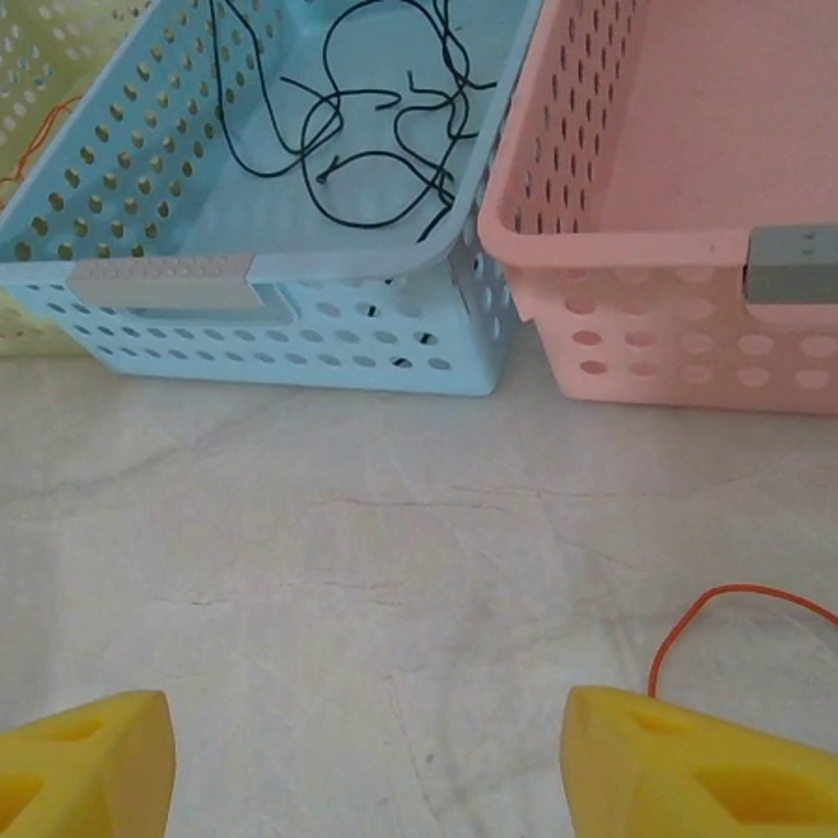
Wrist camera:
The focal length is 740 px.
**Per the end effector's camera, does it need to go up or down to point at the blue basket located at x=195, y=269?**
up

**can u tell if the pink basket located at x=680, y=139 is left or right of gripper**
right

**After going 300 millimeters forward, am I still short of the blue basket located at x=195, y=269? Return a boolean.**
false

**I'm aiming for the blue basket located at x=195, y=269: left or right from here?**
left

